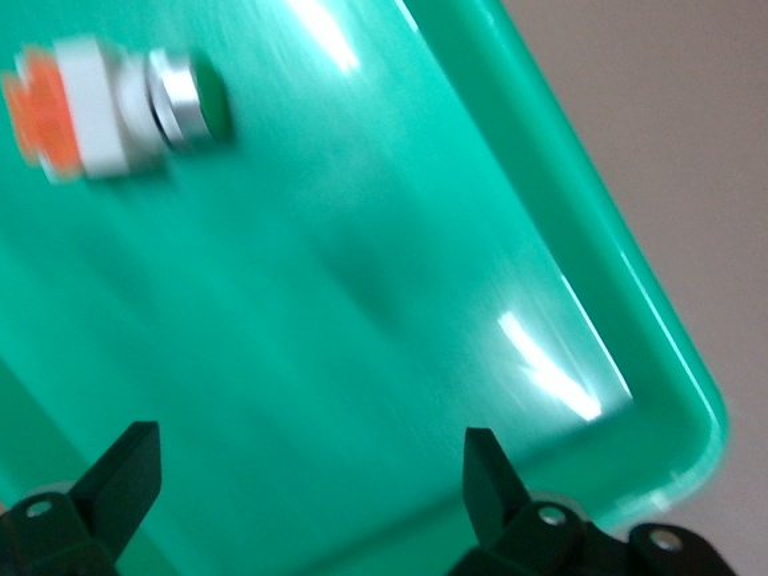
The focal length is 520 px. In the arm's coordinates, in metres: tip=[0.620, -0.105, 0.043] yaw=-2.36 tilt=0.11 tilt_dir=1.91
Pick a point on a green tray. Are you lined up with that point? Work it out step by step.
Green tray: pixel (402, 266)
Going straight down, the gripper lands at: (325, 391)
Gap right in the picture ≈ 0.031 m
Gap up in the picture ≈ 0.052 m
Picture right, in the arm's axes = (cos(yaw), sin(yaw)) = (cos(-2.36), sin(-2.36)) = (-0.710, -0.704)
Picture up, in the arm's axes = (-sin(yaw), cos(yaw)) = (0.704, -0.710)
Move = gap right × picture right + gap up × picture up = 0.031 × (-0.710, -0.704) + 0.052 × (0.704, -0.710) = (0.015, -0.059) m
New position = tip + move = (0.620, -0.105) + (0.015, -0.059) = (0.635, -0.164) m
Length of the move = √(0.015² + (-0.059)²) = 0.061 m
Lined up (within 0.02 m)? 0.061 ≥ 0.02, so no
